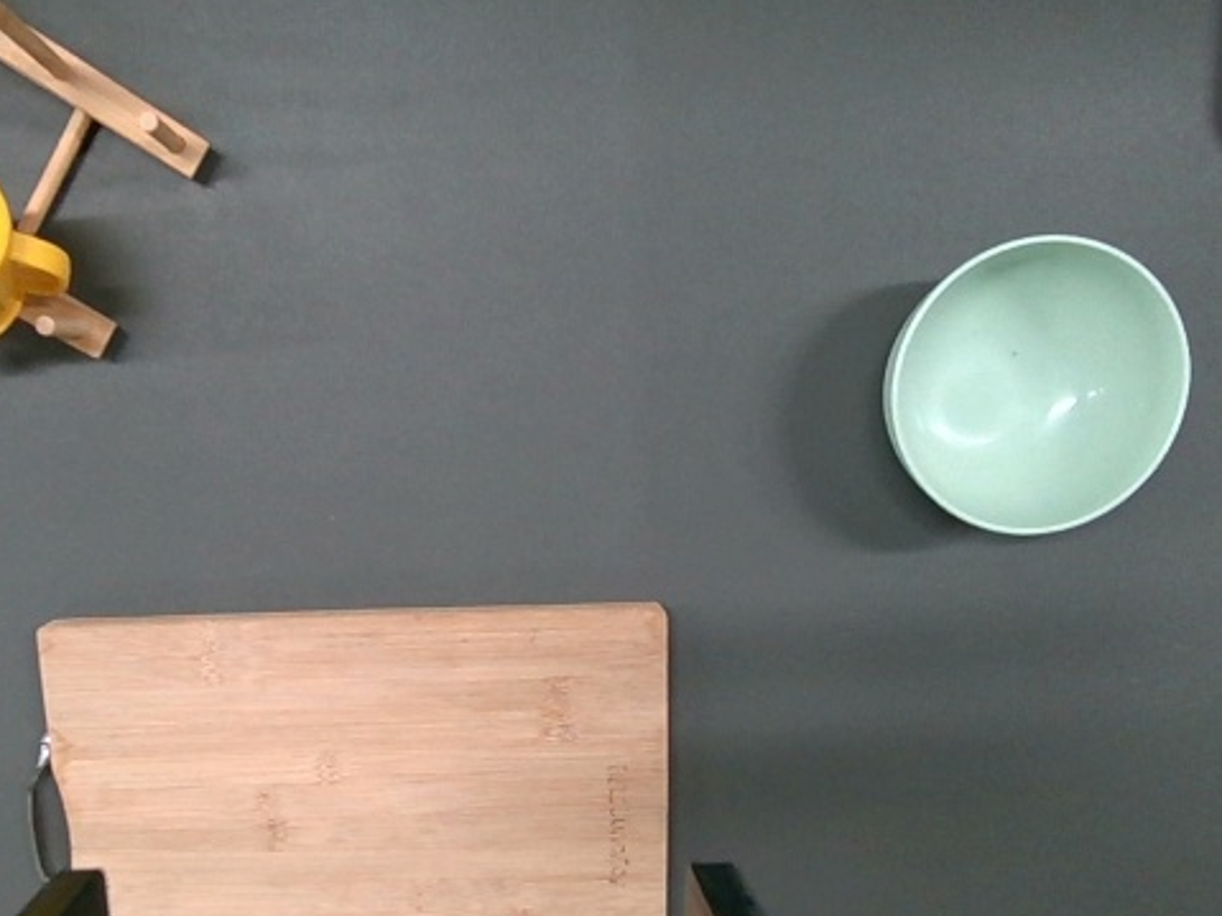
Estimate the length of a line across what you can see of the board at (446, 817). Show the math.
Actual size ≈ 32.5 cm
Endpoints: (71, 825), (667, 813)
Size in the image = √((667 - 71)² + (825 - 813)²) = 596 px
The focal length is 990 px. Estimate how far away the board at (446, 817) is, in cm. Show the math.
Distance = focal length · actual size / size in the image = 990 · 32.5 / 596 = 54.0 cm
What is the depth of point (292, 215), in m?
0.494
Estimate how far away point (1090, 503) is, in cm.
46.3
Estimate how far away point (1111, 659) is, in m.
0.524
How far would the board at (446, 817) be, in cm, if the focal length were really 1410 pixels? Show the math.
Distance = focal length · actual size / size in the image = 1410 · 32.5 / 596 = 76.9 cm
